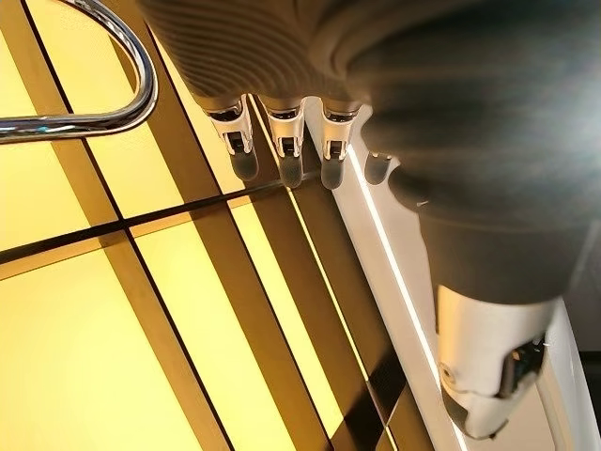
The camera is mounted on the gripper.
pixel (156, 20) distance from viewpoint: 3 in
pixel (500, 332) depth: 3 in
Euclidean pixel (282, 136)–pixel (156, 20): 4 in
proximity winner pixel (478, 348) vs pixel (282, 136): pixel (478, 348)
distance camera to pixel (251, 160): 7 in
